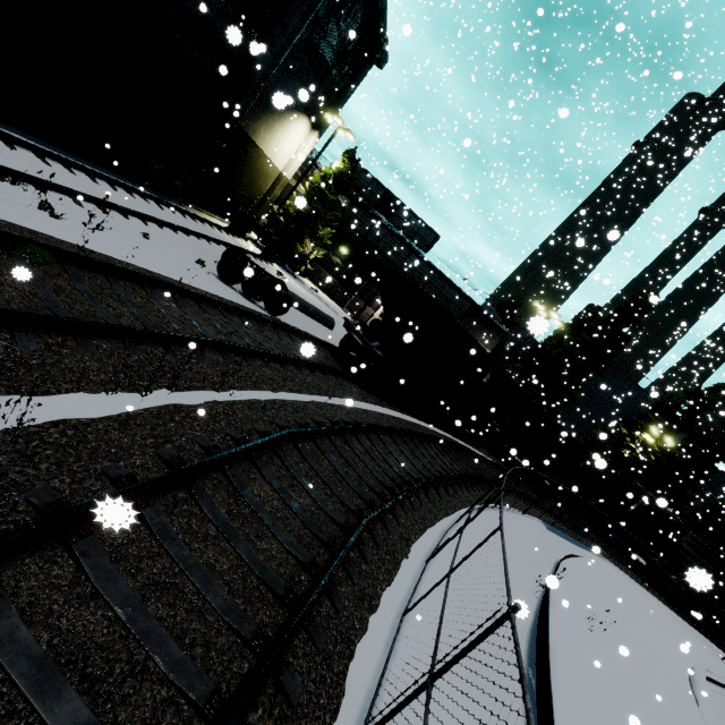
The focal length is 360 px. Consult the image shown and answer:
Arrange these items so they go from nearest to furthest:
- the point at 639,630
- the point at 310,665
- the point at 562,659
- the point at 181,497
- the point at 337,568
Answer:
the point at 310,665 < the point at 181,497 < the point at 337,568 < the point at 562,659 < the point at 639,630

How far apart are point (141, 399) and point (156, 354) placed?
1.23 metres

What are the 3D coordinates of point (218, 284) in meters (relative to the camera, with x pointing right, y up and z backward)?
(-4.88, 2.62, -12.24)

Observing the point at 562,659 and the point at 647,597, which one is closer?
the point at 562,659

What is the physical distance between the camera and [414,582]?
6375 millimetres

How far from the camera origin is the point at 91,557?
307 centimetres

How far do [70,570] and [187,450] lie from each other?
2030 millimetres

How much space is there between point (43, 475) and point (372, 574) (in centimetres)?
448

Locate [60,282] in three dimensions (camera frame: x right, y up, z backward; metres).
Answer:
(-4.96, 1.31, -5.96)

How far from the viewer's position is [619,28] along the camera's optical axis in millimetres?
6762

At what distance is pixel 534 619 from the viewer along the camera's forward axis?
364 inches

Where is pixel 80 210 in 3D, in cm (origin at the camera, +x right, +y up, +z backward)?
(-700, 379, -901)

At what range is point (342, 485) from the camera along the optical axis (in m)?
7.12

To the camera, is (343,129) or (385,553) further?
(343,129)

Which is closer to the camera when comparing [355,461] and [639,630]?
[355,461]

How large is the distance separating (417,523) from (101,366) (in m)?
6.84

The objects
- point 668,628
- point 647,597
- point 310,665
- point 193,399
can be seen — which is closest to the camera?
point 310,665

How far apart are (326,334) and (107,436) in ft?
46.4

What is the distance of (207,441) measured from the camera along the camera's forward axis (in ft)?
17.3

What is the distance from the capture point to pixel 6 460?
10.8ft

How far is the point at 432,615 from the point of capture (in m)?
5.97

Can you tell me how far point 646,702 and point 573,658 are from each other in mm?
2989

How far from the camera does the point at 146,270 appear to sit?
29.7 feet
